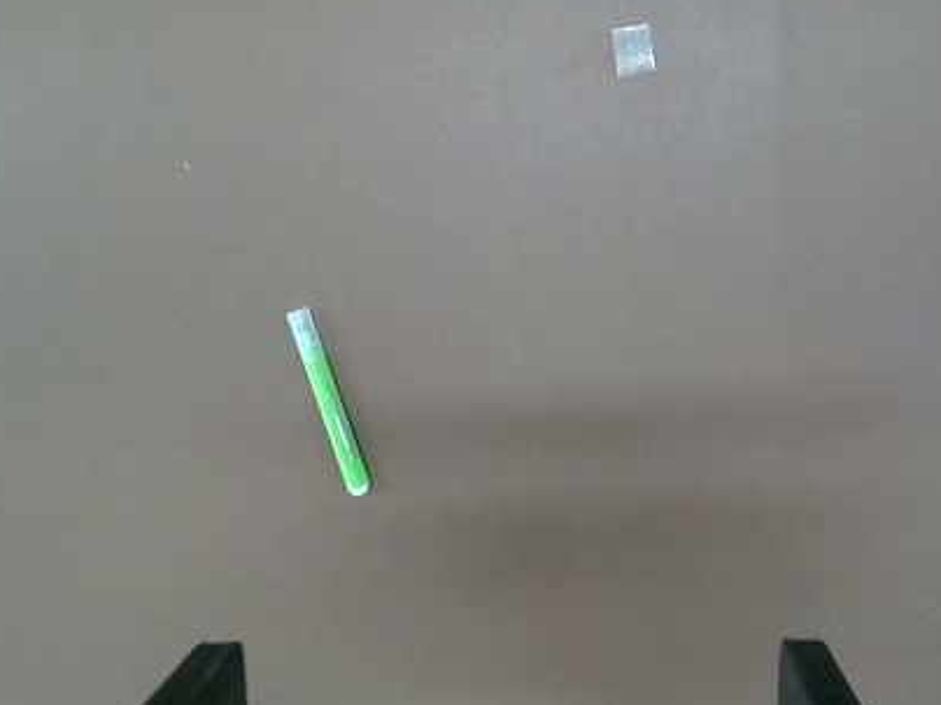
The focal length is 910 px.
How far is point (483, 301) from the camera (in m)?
0.591
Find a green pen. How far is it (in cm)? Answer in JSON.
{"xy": [301, 322], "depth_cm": 59.3}
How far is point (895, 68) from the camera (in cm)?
55.4
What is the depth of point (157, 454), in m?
0.619
